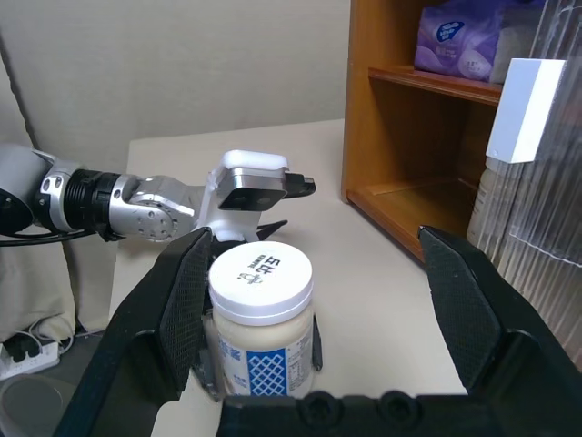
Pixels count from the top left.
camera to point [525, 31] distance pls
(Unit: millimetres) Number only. 253
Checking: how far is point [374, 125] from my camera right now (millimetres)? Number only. 401
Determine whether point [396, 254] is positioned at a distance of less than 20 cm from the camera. no
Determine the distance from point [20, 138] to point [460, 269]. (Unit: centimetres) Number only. 103.9
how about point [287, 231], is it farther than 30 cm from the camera yes
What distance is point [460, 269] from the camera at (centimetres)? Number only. 8.3
